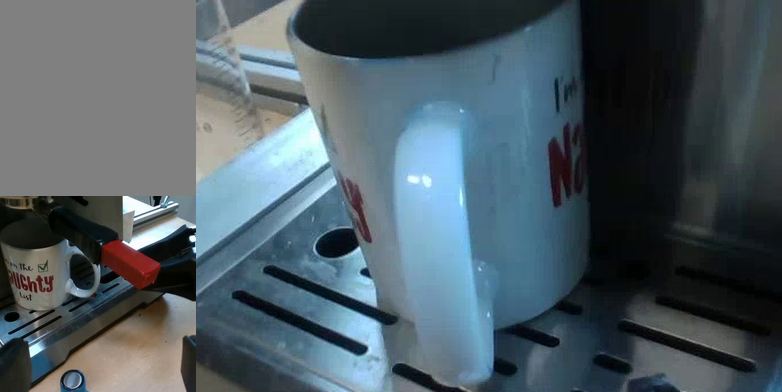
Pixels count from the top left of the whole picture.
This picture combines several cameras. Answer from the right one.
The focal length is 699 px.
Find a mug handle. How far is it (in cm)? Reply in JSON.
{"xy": [441, 264], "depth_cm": 15.4}
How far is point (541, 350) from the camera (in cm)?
21.9
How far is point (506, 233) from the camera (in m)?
0.202
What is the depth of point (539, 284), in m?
0.223
